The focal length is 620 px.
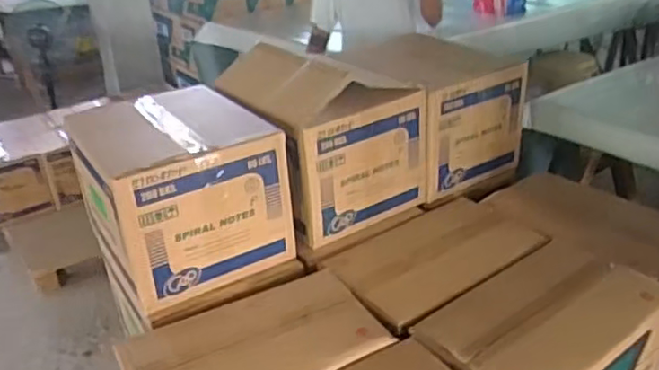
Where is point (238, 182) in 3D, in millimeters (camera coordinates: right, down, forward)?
(-197, -5, 1346)

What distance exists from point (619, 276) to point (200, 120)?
100.3 cm

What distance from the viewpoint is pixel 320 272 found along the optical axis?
1432mm

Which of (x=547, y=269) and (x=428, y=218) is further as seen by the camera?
(x=428, y=218)

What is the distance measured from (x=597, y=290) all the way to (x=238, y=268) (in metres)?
0.791

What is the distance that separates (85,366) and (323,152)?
5.676ft

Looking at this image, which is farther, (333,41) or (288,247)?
(333,41)

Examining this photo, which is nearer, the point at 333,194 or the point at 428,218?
the point at 333,194

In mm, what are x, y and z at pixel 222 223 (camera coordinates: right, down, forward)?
(-234, 83, 1360)

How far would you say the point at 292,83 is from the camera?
1.621 metres

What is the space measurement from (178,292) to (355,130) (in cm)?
55.4

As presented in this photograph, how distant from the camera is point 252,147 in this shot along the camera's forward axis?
1.321m

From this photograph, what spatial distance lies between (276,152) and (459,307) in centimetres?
50.7

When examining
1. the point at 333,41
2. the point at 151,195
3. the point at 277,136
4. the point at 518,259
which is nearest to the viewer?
the point at 151,195

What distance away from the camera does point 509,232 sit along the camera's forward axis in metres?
1.598

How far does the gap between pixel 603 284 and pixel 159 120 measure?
1072 mm

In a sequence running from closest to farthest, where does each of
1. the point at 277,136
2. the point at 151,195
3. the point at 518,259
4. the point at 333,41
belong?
1. the point at 151,195
2. the point at 277,136
3. the point at 518,259
4. the point at 333,41

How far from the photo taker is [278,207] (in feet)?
4.679

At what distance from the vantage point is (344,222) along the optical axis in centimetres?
158.3

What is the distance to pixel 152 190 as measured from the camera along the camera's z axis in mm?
1229

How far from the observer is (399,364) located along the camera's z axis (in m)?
1.161

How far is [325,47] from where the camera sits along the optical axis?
275.1 cm

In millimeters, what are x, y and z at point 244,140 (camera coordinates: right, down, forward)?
(-179, -94, 1314)
